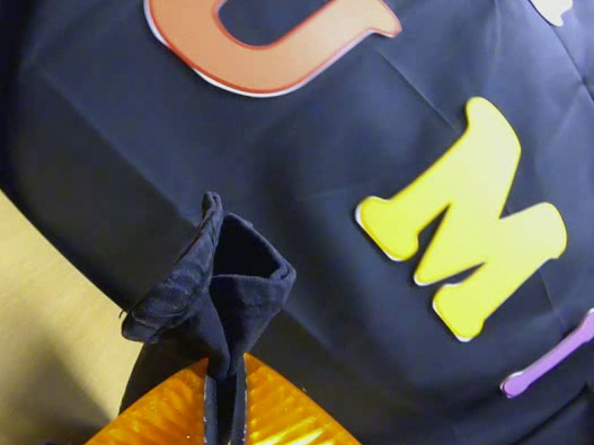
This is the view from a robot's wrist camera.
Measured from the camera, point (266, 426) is 0.09m away.
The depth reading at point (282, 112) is 0.45m.
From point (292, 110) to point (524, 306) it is 0.59m.
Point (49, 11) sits 0.35m from the camera.
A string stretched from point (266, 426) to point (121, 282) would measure 0.48m.
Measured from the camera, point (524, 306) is 0.59m away.
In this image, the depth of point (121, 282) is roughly 0.49m.
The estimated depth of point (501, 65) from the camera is 0.49m.
